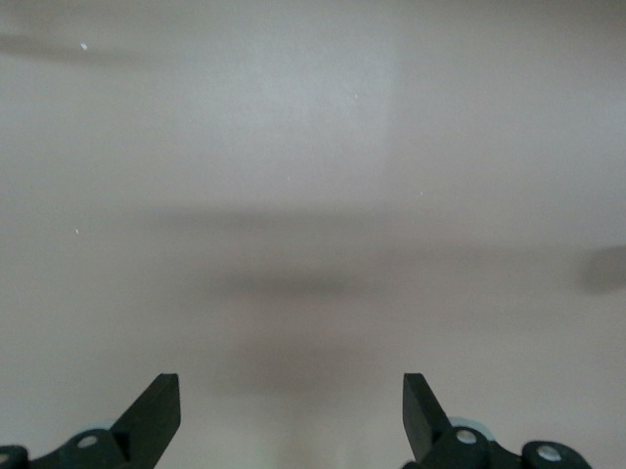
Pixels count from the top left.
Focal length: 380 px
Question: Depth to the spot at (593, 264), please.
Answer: Roughly 0.607 metres from the viewpoint.

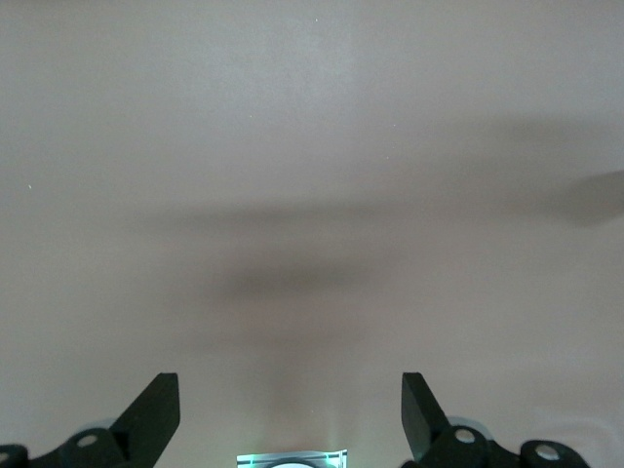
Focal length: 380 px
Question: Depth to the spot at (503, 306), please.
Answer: Roughly 0.622 metres from the viewpoint.

